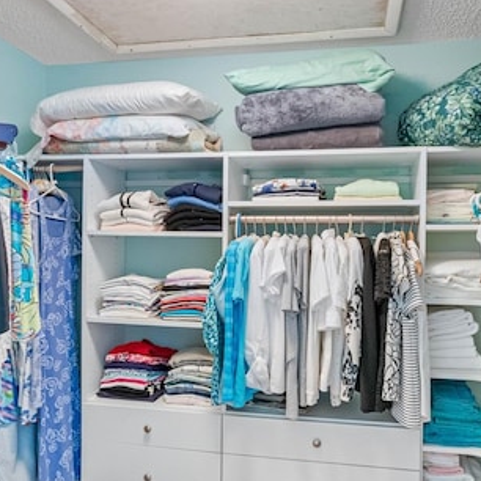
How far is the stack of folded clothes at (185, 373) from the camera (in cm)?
218.2
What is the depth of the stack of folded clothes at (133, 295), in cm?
224.4
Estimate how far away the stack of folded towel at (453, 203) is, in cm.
201.4
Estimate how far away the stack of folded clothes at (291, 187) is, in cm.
204.9
